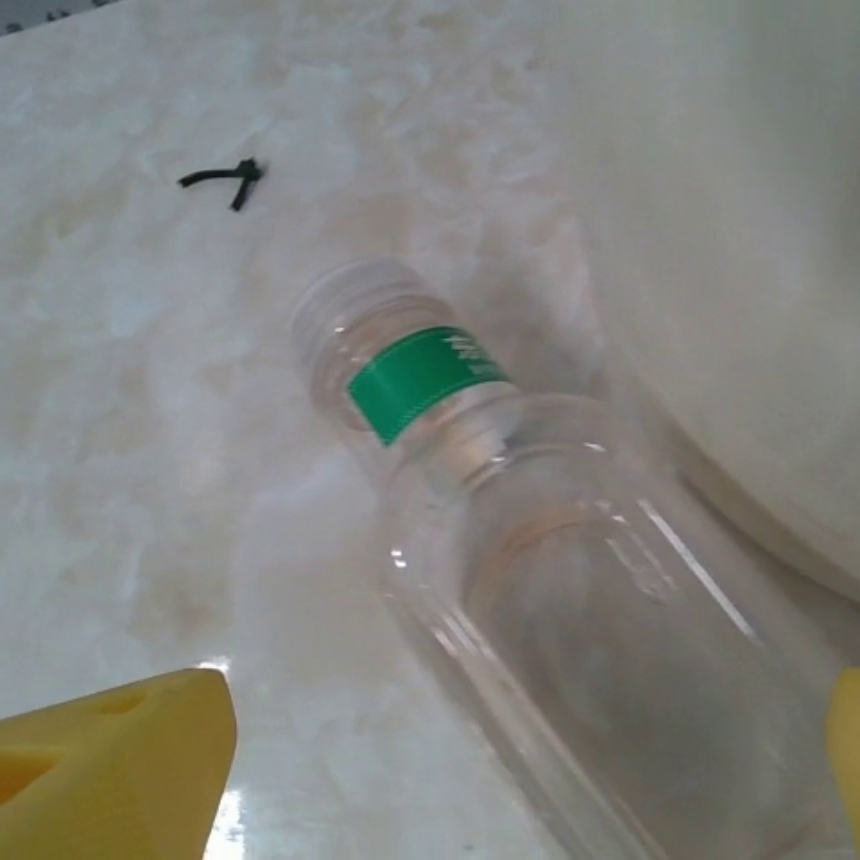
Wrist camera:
Question: Work out how far left or right the small black scrap at pixel (248, 171) is from the claw. Roughly is fine.
Answer: Left: 10 cm.

Question: in gripper-cam coordinates, is the small black scrap at pixel (248, 171) an up move or a down move?
Answer: Up.

Question: Depth of the small black scrap at pixel (248, 171) from the viewer? Roughly is fine.
Answer: 24 cm.

